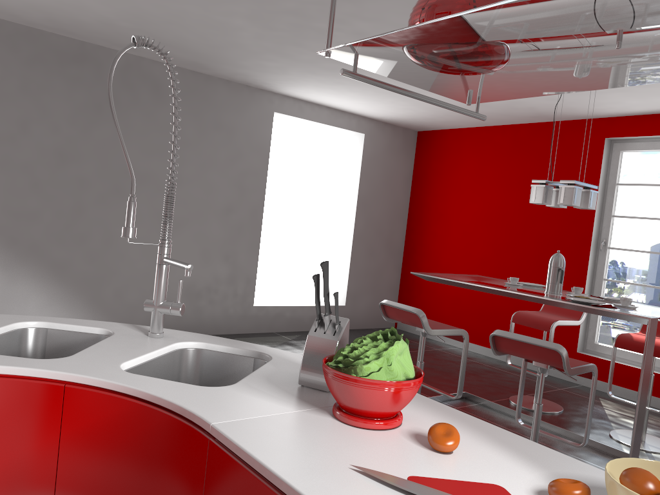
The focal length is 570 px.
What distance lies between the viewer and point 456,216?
22.6ft

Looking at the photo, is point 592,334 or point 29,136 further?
point 592,334

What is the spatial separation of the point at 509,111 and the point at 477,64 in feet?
16.6

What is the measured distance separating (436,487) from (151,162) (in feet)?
16.1

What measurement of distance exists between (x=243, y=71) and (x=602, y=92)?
312 centimetres

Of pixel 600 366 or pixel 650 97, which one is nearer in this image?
pixel 650 97

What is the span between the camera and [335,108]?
21.6 ft

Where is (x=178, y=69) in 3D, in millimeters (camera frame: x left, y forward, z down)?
(1438, 5413, -1682)

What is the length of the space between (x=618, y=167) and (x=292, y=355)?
4854mm

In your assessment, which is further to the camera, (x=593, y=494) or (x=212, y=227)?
(x=212, y=227)

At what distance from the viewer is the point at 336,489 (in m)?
0.92

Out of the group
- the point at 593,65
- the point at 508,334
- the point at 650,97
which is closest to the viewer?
the point at 593,65

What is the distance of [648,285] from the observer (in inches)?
207

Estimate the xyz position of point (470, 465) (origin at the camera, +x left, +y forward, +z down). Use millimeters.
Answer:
(-266, 1082, 413)

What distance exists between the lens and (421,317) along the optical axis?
3.32 metres

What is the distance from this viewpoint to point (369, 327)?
7.30 meters

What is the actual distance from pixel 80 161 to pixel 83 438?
4.12 meters

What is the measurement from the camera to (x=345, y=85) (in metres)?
5.41

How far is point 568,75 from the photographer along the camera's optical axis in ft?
3.44

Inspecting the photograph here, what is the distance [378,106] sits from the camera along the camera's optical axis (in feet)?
20.4

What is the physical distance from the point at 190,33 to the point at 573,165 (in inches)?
152

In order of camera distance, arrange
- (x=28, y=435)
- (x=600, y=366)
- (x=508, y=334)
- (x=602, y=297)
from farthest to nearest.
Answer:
1. (x=600, y=366)
2. (x=602, y=297)
3. (x=508, y=334)
4. (x=28, y=435)

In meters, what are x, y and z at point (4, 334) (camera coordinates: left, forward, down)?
(0.99, 1.74, 0.27)
